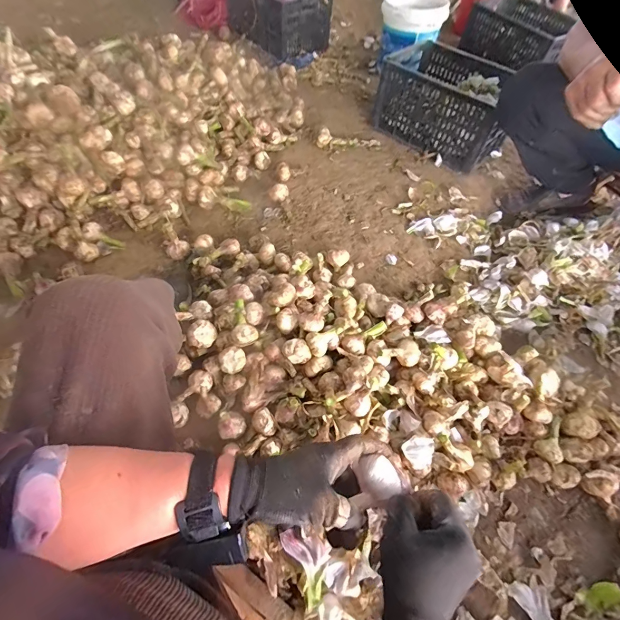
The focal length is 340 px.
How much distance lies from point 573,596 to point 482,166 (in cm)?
117.2

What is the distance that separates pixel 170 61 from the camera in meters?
1.205

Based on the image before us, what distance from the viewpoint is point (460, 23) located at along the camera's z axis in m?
1.633

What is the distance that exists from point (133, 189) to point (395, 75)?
0.931 meters

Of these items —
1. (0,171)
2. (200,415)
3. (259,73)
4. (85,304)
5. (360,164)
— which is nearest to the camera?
(85,304)

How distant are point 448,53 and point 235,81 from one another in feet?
2.569

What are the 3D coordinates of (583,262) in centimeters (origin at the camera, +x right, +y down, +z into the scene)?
(68.3, -11.9, 85.6)

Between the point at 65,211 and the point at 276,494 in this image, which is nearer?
the point at 276,494

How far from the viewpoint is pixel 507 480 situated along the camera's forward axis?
620 mm

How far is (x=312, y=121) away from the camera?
1397 millimetres

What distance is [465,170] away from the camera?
116.2 cm

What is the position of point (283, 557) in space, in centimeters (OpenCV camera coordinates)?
(-4.3, 39.6, 54.7)

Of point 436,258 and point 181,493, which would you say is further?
point 436,258

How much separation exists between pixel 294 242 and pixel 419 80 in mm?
741

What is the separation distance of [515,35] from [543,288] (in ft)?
4.211

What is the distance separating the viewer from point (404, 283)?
88.9 centimetres

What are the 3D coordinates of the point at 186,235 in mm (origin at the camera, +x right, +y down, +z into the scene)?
(-366, -220, 1020)

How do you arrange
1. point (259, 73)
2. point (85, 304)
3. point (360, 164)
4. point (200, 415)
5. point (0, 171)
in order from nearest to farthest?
point (85, 304) → point (200, 415) → point (0, 171) → point (360, 164) → point (259, 73)

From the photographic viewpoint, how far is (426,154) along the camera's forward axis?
3.983ft

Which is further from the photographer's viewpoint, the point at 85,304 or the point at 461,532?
the point at 85,304

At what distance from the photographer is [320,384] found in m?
0.659

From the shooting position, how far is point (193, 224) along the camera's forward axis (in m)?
1.020

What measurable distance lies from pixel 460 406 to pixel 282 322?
373 mm
